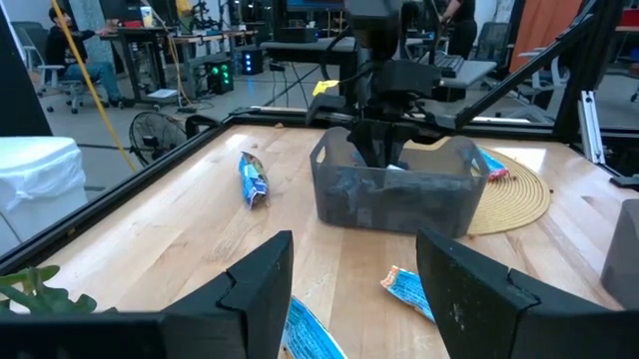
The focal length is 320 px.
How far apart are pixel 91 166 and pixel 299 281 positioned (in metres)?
3.086

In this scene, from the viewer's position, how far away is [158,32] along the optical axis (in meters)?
3.614

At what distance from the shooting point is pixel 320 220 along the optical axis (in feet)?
1.343

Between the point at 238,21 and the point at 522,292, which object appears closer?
the point at 522,292

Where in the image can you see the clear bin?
(400, 189)

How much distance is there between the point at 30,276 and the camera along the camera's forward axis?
185 mm

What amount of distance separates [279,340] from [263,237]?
0.299 metres

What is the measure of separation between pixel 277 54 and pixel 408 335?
1209 millimetres

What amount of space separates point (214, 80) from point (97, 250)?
172.48 inches

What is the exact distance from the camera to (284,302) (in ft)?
0.298

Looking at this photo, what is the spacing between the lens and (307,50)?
3.860 ft

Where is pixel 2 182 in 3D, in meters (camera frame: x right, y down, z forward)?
(-1.171, 0.003, 1.173)

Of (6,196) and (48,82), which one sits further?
(48,82)

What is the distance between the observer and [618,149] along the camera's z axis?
65.9 centimetres

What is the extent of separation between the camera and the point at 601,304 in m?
0.290

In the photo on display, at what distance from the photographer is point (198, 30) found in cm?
420.2

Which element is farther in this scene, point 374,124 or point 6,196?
point 6,196

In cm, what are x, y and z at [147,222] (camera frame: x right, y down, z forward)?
(-22.0, 5.1, 40.5)
